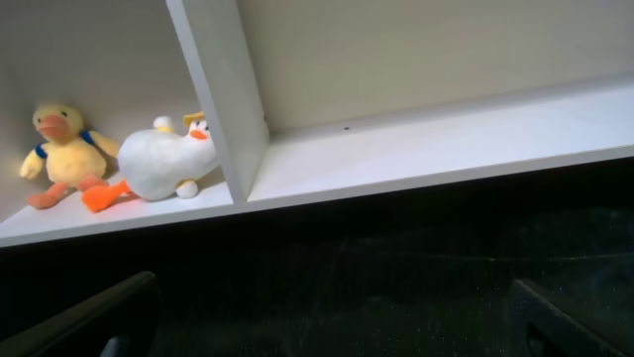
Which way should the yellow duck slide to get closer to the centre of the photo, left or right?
Right.

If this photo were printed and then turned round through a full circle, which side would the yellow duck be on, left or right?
Left.

